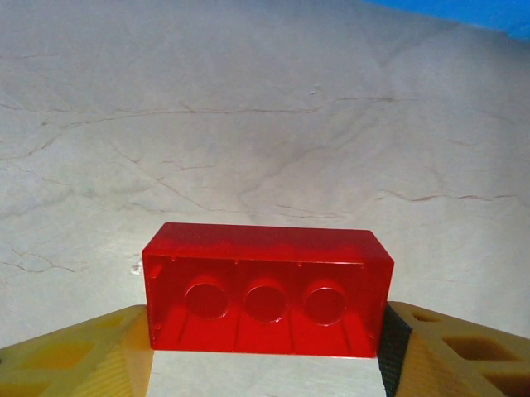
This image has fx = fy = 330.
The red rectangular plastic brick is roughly thirty-five millimetres across.
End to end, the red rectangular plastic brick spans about sixty-three millimetres.
